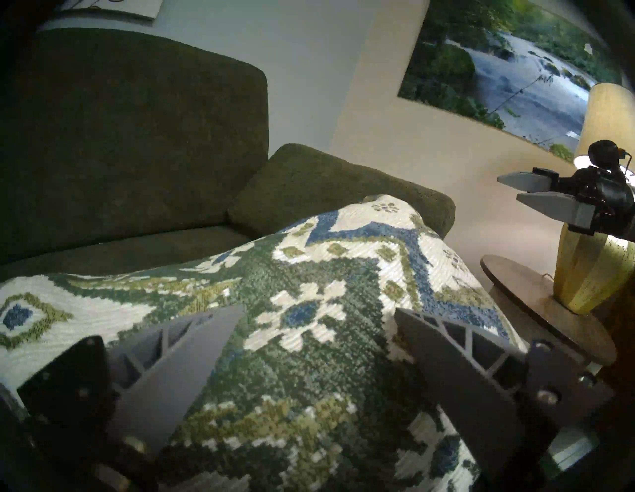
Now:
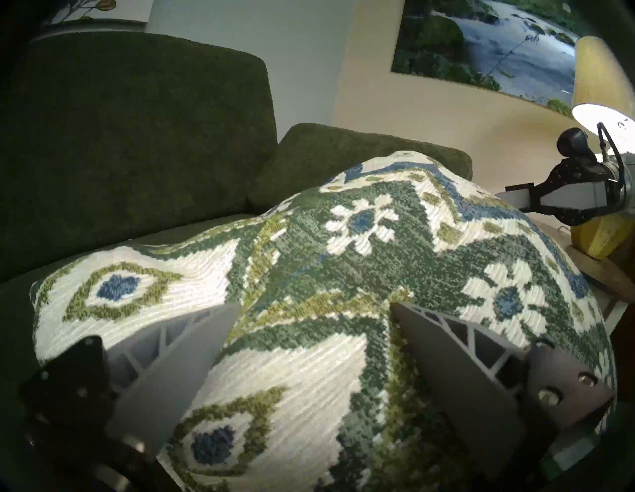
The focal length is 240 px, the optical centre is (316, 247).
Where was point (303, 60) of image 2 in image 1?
[311, 74]
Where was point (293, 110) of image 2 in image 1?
[294, 124]
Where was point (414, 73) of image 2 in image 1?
[419, 101]
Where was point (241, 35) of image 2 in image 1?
[250, 42]
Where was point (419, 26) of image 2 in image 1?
[432, 54]
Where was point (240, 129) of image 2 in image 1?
[228, 142]
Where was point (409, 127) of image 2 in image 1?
[407, 154]
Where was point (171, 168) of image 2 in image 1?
[150, 176]
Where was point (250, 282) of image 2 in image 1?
hidden
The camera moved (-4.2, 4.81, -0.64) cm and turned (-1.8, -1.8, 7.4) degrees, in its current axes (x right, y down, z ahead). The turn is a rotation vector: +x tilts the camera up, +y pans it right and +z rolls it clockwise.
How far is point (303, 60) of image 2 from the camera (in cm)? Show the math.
In image 1: (311, 74)
Lens distortion: too large to triangulate
Depth by eye ≈ 117.1 cm
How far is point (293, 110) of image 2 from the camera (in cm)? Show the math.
In image 1: (294, 124)
Lens distortion: small
Without the rotation = (294, 124) rotated by (1.8, 1.8, -7.4) degrees = (285, 118)
Shift in x = 285 − 293 = -8 px, too small to triangulate
Depth by eye ≈ 127.7 cm
